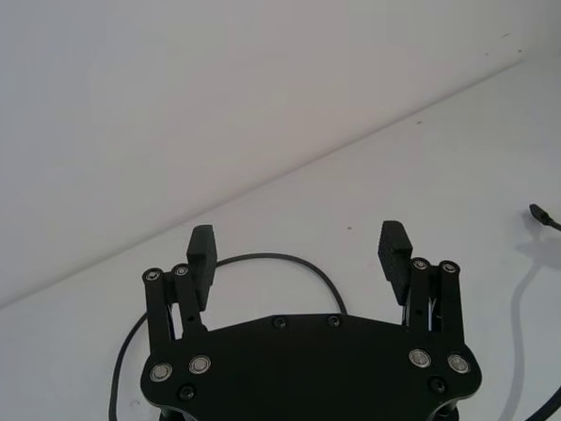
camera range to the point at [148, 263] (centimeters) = 45.9
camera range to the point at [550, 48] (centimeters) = 78.4
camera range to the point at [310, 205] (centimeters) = 48.1
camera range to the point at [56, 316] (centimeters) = 40.6
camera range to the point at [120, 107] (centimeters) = 39.5
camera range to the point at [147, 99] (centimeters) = 40.5
